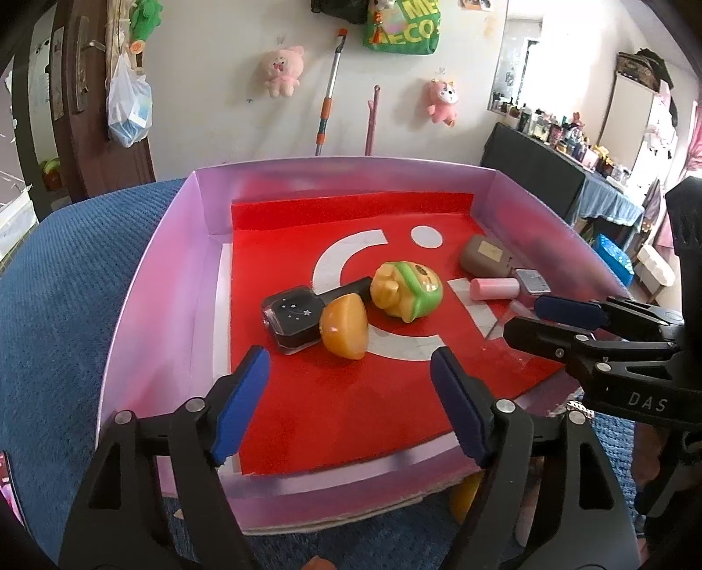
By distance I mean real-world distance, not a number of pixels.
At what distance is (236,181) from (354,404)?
7.59 inches

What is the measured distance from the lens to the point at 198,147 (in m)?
1.036

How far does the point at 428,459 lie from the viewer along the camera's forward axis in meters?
0.116

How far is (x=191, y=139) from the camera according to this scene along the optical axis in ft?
3.272

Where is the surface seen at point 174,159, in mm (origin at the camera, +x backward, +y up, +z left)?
(-1038, 598, 853)

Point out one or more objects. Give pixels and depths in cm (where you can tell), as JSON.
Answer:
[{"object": "clear cup", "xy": [517, 311]}, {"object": "pink-capped bottle", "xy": [509, 287], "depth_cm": 19.4}, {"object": "brown square case", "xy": [485, 257], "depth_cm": 21.5}, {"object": "black bottle", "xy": [292, 318], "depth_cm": 15.2}, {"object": "pink-walled tray", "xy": [149, 303], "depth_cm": 10.6}]

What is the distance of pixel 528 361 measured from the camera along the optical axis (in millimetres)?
157

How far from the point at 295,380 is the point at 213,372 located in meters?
0.050

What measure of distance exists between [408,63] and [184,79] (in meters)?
1.022

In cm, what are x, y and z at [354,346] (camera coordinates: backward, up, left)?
(-14.4, -3.6, -0.4)

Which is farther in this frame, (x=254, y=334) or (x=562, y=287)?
(x=562, y=287)

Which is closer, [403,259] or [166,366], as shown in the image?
[166,366]

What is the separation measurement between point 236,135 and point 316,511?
1.336 metres

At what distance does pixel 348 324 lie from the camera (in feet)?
0.464

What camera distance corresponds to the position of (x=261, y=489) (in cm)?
9.7

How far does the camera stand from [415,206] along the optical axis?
0.270 metres

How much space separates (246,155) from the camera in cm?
113.8

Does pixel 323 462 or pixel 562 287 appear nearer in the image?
pixel 323 462
